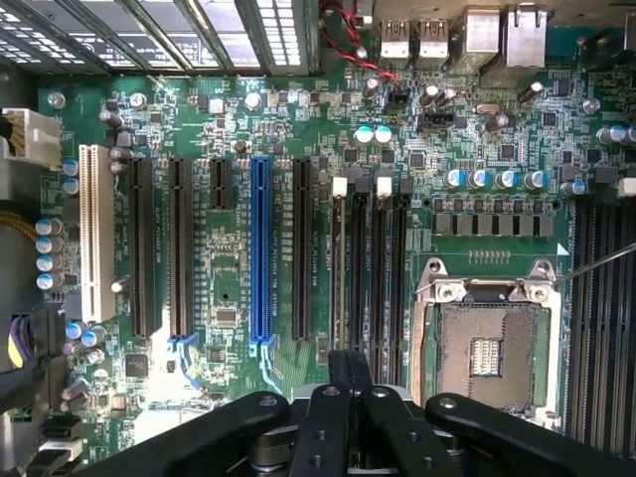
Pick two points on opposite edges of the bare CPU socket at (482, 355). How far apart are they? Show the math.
Actual size ≈ 4.8 cm
Edges: (439, 354), (531, 357)
Apparent size = √((531 - 439)² + (357 - 354)²) = 92 px
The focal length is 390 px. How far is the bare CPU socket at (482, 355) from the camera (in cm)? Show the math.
Depth = focal length · actual size / apparent size = 390 · 4.8 / 92 = 20.3 cm
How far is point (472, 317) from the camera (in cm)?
20.0
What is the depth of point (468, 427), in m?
0.091
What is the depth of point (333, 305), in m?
0.201
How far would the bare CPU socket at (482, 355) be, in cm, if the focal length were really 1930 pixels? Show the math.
Depth = focal length · actual size / apparent size = 1930 · 4.8 / 92 = 100.7 cm
